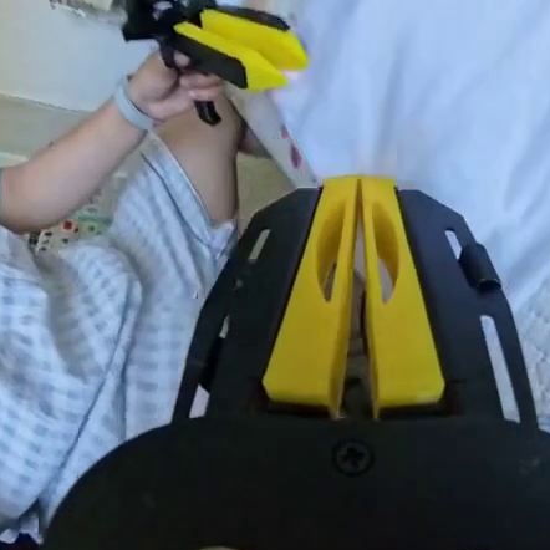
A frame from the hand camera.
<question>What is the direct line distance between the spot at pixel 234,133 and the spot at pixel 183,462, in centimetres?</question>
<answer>58.0 centimetres</answer>
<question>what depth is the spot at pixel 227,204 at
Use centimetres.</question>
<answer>52.1 centimetres</answer>
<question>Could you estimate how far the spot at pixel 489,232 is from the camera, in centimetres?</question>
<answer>13.8 centimetres</answer>
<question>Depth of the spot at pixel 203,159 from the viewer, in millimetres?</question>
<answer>503 millimetres</answer>
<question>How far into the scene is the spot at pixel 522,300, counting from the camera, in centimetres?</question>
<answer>13.2 centimetres</answer>
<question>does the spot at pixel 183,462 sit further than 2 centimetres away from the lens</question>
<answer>yes</answer>
